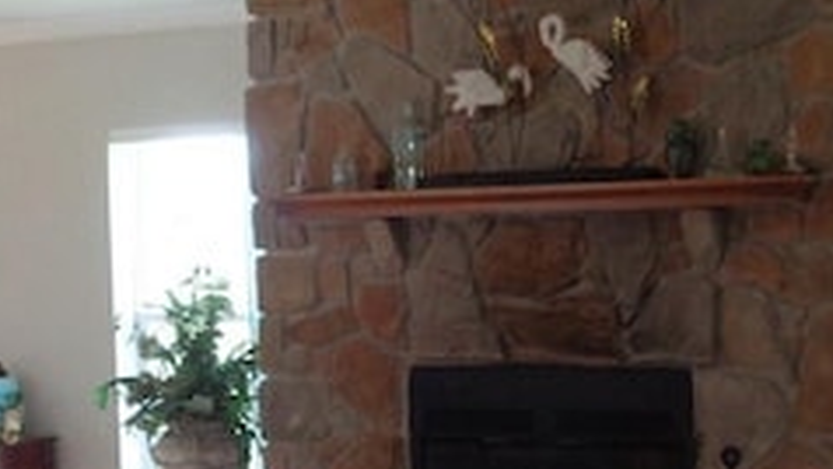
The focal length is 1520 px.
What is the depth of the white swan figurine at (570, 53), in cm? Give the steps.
Endpoints: (540, 18), (606, 84)
True size ≈ 28.3 cm
Apparent size = sqrt((606 - 540)^2 + (84 - 18)^2) = 93 px
Distance = focal length * true size / apparent size = 1520 * 28.3 / 93 = 462.5 cm
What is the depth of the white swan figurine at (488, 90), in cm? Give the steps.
Endpoints: (446, 98), (532, 76)
True size ≈ 27.5 cm
Apparent size = sqrt((532 - 446)^2 + (98 - 76)^2) = 89 px
Distance = focal length * true size / apparent size = 1520 * 27.5 / 89 = 469.7 cm
